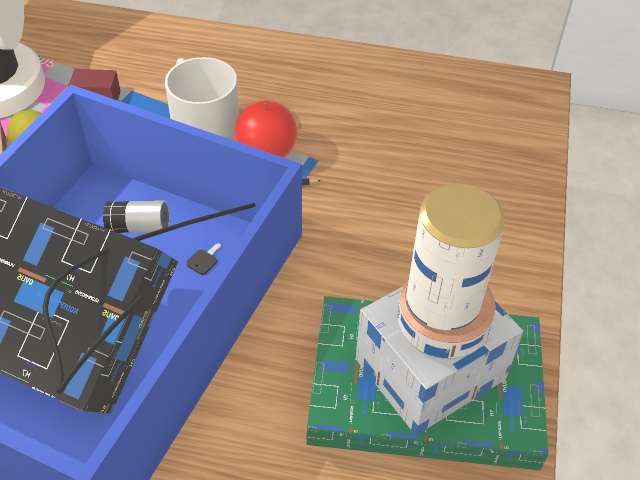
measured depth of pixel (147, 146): 99.0 cm
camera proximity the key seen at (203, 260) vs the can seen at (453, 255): the can
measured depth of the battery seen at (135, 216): 86.5 cm
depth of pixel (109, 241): 82.4 cm
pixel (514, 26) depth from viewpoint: 233.9 cm
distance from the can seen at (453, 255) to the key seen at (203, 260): 39.9 cm
